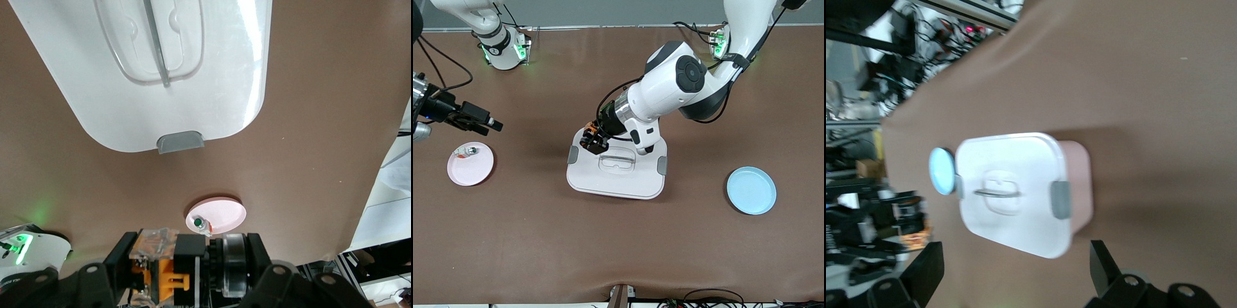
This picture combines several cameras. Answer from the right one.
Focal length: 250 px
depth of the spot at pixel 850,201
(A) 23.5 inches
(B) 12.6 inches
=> (B)
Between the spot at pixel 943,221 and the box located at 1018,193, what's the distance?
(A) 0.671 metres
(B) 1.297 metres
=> (A)
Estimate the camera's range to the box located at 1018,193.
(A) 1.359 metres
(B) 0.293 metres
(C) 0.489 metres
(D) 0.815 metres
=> (C)
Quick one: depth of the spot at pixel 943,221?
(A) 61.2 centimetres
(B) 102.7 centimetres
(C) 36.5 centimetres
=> (B)
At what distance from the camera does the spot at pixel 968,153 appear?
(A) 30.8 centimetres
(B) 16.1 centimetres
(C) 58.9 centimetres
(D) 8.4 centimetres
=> (C)
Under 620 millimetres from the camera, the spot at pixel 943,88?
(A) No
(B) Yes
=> (A)
